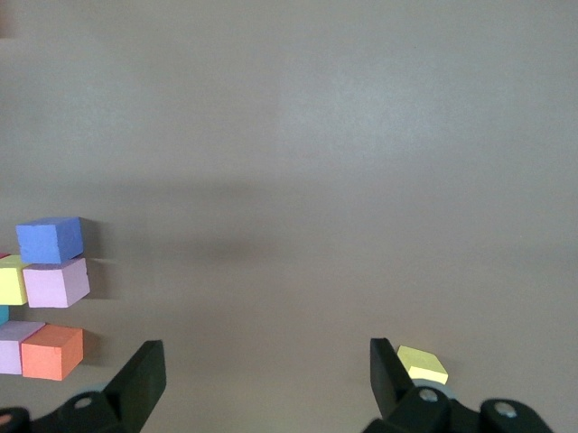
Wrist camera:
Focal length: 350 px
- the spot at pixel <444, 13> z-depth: 19.1 inches.
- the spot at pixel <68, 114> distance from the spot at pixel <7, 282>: 10.6 inches.
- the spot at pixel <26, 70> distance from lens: 20.3 inches.
